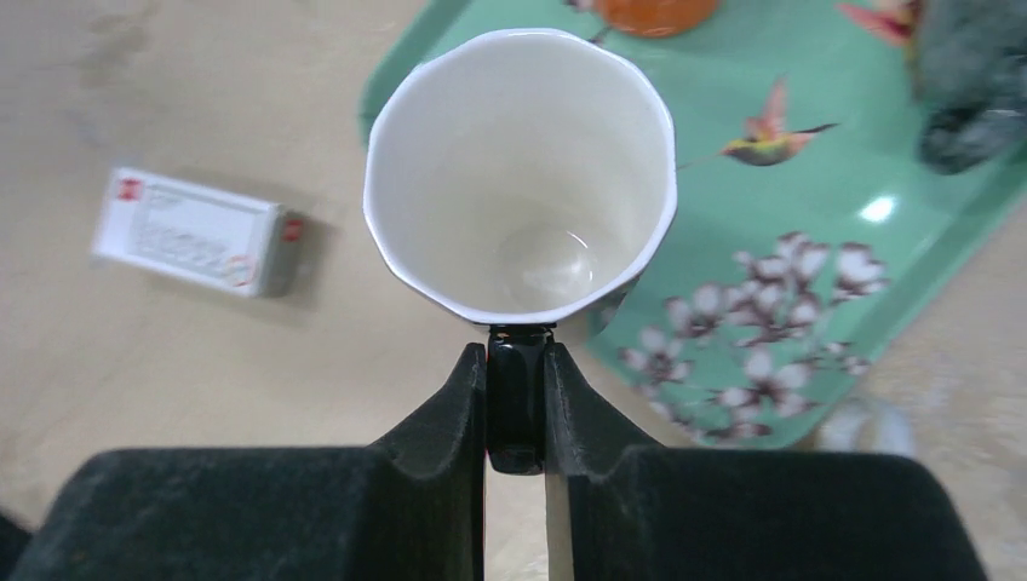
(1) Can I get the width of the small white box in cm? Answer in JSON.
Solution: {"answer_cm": 5.4}
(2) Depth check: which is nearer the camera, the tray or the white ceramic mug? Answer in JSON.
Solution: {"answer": "white ceramic mug"}
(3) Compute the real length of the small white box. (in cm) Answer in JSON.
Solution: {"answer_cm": 11.8}
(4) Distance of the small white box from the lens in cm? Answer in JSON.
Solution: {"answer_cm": 29.6}
